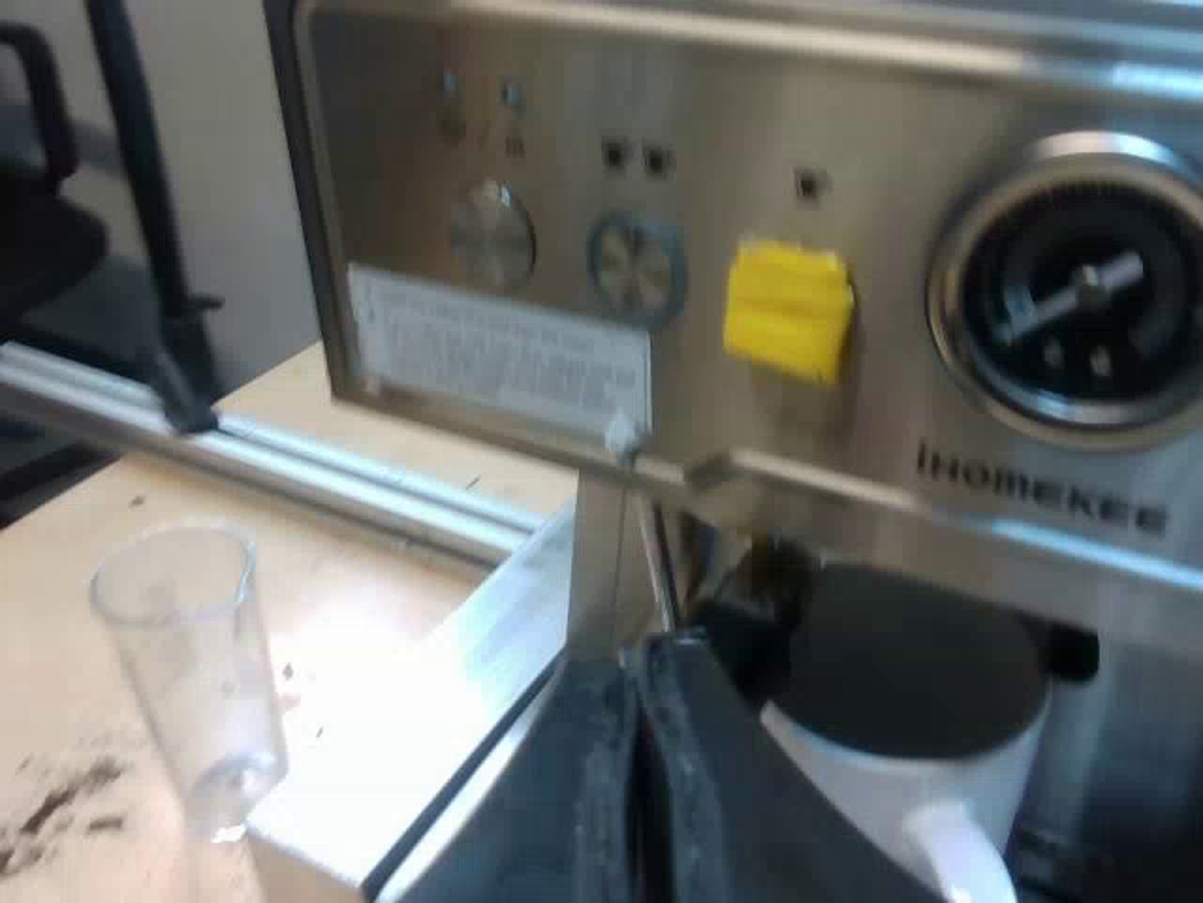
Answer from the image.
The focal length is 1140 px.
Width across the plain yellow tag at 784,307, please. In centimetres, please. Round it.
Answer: It measures about 2 centimetres.
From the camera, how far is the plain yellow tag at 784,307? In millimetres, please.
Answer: Maybe 191 millimetres.
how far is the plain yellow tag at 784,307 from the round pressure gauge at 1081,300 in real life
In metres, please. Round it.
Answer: approx 0.05 metres
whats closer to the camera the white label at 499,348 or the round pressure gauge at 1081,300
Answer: The round pressure gauge, I think.
